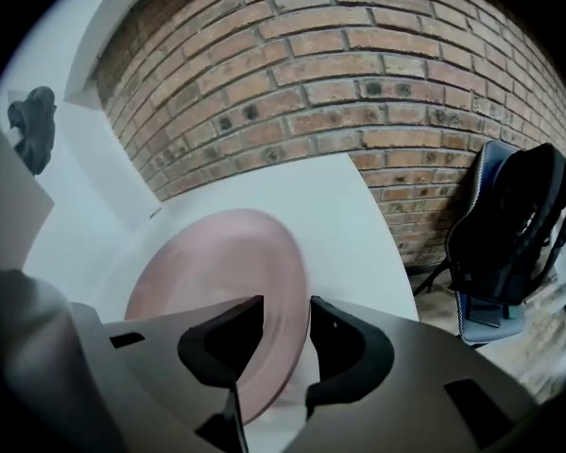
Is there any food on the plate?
No, there is no food visible on the plate.
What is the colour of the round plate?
The round plate is pink.
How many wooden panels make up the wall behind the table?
The wall behind the table is made of bricks rather than wooden panels.
How far back from the lens is the table near [355, 225]? A rough figure will do. Tell me briefly.
Close to 18 cm.
What's the camera's distance to pixel [241, 122]? A rough figure will do. Tell me briefly.
31 cm or so.
What's the depth to pixel [273, 168]? A rough figure will do. Tell me briefly.
Maybe 37 cm.
